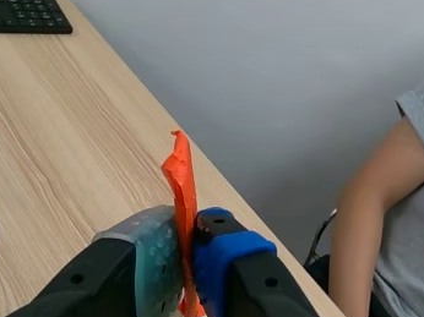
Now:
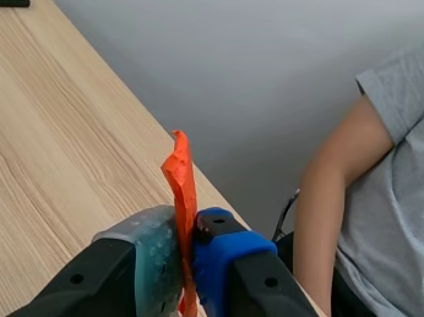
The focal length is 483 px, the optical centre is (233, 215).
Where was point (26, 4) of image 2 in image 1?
[69, 31]
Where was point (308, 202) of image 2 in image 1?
[344, 226]
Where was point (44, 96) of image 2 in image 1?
[87, 119]
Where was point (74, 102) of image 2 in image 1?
[115, 125]
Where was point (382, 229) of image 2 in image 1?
out of view
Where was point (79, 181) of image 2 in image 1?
[120, 204]
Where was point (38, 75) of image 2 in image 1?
[82, 98]
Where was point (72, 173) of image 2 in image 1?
[114, 196]
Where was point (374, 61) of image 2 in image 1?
[415, 84]
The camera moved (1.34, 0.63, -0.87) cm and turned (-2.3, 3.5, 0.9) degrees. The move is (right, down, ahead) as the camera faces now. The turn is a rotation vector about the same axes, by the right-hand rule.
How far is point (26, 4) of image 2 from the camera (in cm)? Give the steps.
Match in image 1: (69, 31)
Lens distortion: small
With the camera's turn undone = (69, 31) rotated by (2.3, -3.5, -0.9) degrees = (29, 7)
Disparity in x = 29 - 26 = 3 px, too small to triangulate
Depth ~ 70.7 cm
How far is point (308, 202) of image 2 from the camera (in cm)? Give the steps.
Match in image 1: (344, 226)
Lens distortion: small
With the camera's turn undone = (344, 226) rotated by (2.3, -3.5, -0.9) degrees = (313, 205)
Disparity in x = 313 - 308 = 5 px, too small to triangulate
Depth ~ 80.3 cm
